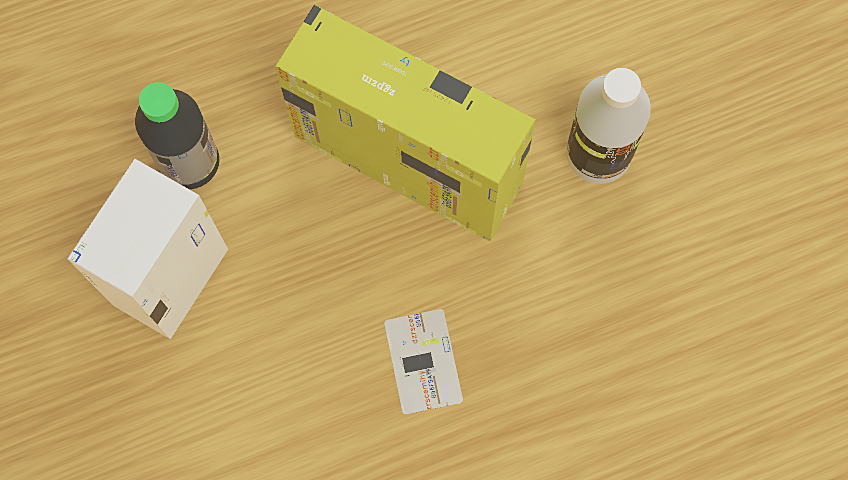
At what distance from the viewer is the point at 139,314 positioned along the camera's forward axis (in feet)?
3.867

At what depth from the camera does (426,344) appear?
4.036ft

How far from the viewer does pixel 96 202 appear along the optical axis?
4.163 feet

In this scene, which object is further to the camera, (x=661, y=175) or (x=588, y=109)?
(x=661, y=175)

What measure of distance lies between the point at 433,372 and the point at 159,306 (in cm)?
24.6

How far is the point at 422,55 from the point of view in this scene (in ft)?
4.284

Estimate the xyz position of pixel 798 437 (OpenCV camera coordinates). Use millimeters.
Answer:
(325, 171, 1207)

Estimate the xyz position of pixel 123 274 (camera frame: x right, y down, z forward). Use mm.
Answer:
(-234, 27, 1081)

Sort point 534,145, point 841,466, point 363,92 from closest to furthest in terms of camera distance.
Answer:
point 363,92 < point 841,466 < point 534,145

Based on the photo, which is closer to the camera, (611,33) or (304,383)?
(304,383)

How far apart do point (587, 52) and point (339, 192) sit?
269 millimetres

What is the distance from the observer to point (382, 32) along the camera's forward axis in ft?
4.306

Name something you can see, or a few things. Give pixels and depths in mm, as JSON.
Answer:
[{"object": "box", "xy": [150, 248], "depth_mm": 1086}]

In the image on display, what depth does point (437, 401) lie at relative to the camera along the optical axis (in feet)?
3.991

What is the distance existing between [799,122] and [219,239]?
542 mm

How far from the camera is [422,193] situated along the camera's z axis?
122.9 cm

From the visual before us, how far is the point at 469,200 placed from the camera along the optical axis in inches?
46.20

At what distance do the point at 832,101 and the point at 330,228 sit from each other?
0.480m
